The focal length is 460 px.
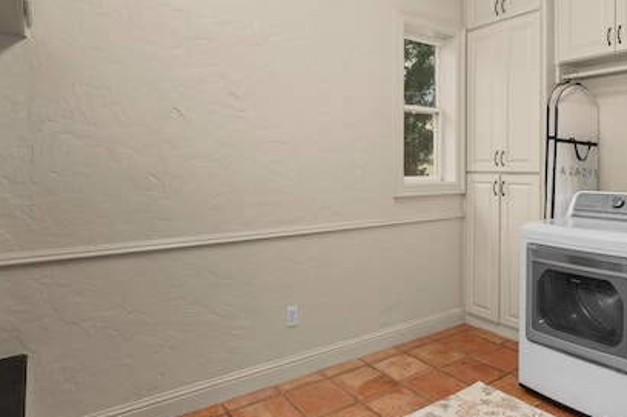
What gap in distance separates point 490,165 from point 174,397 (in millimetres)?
2478

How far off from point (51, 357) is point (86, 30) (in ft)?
4.68

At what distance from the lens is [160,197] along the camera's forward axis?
2.30 metres

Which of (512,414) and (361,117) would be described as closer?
(512,414)

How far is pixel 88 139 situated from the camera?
2.12m

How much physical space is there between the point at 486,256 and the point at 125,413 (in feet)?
8.07

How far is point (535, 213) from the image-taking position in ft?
9.69

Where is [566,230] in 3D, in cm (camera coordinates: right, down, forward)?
(132, 11, 228)

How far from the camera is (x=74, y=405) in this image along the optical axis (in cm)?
219

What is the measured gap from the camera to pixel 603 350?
213 centimetres

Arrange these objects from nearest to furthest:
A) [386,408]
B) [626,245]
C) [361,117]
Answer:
[626,245] < [386,408] < [361,117]

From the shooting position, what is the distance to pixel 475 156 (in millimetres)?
3352

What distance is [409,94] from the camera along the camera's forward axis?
331 centimetres

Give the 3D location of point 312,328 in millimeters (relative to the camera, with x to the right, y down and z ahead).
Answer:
(8, 715, 2837)

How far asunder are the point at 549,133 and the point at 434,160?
89 cm

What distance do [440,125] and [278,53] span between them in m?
1.49

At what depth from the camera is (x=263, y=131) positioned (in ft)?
8.32

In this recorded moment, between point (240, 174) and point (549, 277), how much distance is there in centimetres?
175

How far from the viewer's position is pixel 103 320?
2.22 metres

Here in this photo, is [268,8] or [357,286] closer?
[268,8]

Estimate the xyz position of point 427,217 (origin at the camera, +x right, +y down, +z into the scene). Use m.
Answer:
(0.84, 0.06, 3.29)

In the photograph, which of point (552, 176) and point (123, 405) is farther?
point (552, 176)

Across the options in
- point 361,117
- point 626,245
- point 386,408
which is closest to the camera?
point 626,245
